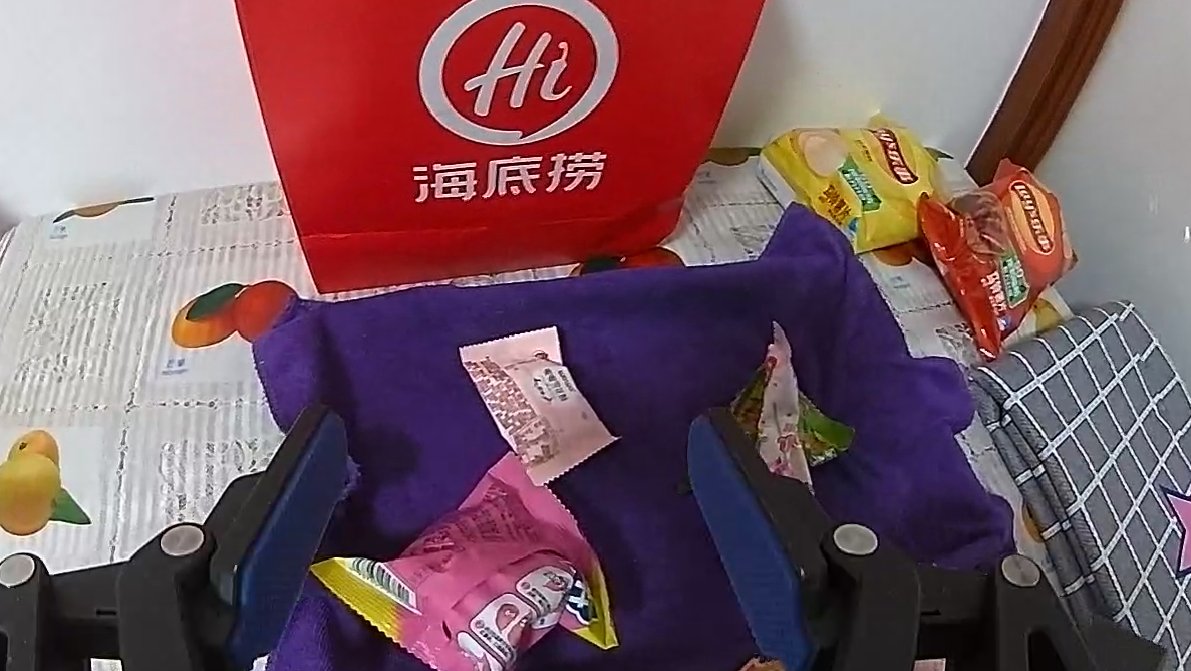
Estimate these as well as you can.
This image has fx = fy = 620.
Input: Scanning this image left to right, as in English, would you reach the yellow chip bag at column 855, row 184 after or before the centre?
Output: After.
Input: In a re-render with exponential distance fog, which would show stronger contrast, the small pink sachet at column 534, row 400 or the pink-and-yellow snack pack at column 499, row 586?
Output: The pink-and-yellow snack pack.
